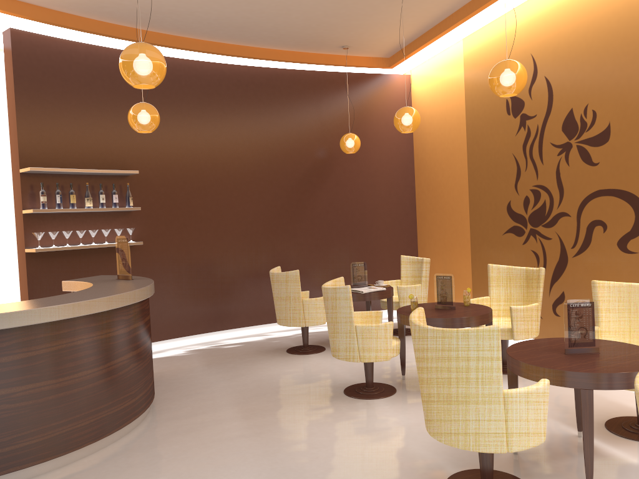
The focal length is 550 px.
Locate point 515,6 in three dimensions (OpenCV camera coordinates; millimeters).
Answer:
(2221, -2637, 6262)

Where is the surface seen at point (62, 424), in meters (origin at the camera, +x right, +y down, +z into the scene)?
(-1.71, 1.23, 3.69)

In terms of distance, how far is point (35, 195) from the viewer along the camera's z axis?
6128 mm

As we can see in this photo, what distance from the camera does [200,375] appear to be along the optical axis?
580cm

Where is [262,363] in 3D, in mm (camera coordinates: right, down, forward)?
(-636, 1388, 6169)

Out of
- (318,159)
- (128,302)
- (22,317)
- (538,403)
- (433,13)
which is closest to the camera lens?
(538,403)

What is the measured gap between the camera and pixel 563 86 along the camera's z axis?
222 inches

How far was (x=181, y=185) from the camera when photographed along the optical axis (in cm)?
735

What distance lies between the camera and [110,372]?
4.04 m

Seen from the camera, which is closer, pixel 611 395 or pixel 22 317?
pixel 22 317

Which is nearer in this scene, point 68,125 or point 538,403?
point 538,403

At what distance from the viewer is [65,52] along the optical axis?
21.0 feet

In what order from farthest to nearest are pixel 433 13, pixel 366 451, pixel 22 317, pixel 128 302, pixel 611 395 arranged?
pixel 433 13, pixel 611 395, pixel 128 302, pixel 366 451, pixel 22 317

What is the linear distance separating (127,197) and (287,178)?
235 centimetres

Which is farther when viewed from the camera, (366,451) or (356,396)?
(356,396)

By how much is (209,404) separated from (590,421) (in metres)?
3.10

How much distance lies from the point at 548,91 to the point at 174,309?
205 inches

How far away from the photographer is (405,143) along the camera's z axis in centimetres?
878

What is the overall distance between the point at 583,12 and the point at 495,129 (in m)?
1.70

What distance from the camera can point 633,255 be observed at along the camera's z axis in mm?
4953

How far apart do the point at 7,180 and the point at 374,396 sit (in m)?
5.06

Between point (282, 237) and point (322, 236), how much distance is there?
0.64 meters

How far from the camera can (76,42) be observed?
6490mm
